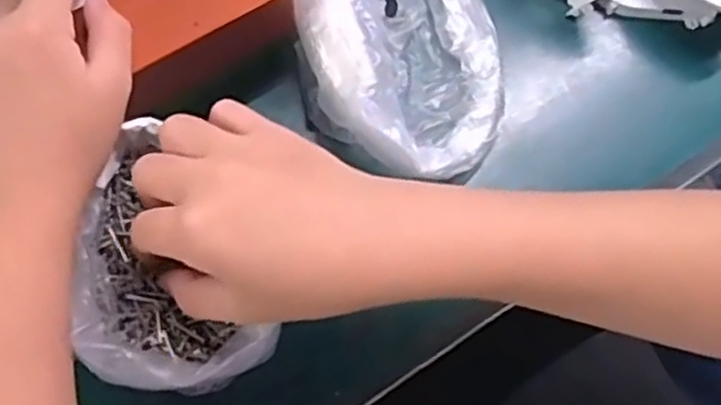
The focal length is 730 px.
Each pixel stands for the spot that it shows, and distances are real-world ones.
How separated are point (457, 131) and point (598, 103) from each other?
0.089 meters

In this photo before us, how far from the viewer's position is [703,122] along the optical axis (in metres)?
0.421

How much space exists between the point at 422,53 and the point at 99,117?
0.627ft

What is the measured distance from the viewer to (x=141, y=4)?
34.1cm

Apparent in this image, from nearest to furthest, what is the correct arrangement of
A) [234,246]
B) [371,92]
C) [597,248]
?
[234,246] < [597,248] < [371,92]

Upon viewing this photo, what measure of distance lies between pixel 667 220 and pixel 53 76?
26.3 centimetres

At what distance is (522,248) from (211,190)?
0.126 metres

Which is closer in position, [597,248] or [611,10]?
[597,248]

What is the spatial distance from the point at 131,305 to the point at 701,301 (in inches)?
9.62

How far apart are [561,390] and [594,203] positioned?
0.302m

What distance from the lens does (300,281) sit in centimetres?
28.6

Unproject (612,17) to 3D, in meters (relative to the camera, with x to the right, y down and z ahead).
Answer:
(0.152, -0.112, 0.436)

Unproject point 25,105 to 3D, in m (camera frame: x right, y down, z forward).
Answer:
(-0.133, -0.039, 0.286)

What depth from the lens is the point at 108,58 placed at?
0.307 m

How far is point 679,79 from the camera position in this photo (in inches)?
16.95

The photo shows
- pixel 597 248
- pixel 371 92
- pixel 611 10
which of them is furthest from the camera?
pixel 611 10

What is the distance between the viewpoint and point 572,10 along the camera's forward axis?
1.422 feet

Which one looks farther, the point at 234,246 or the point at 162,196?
the point at 162,196

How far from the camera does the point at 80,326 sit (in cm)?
31.4

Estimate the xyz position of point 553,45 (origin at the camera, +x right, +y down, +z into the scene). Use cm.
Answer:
(11.4, -9.4, 43.1)

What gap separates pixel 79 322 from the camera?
0.313 m

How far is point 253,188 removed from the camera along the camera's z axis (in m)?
0.284

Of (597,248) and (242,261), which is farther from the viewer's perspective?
(597,248)
